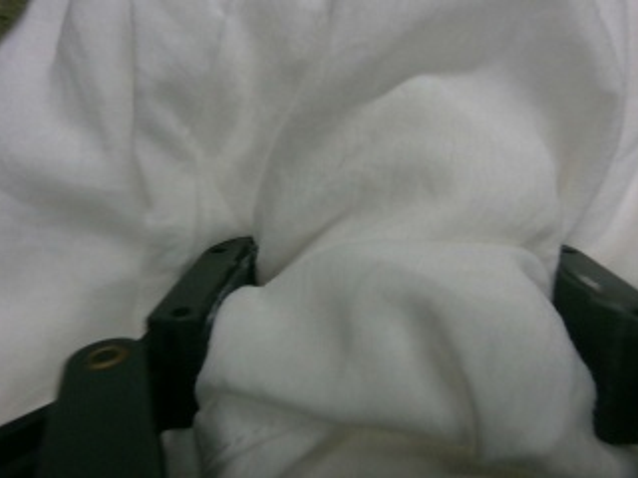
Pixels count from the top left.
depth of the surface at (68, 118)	115 millimetres
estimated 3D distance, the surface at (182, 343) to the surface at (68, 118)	75 millimetres
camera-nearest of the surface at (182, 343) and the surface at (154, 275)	the surface at (182, 343)
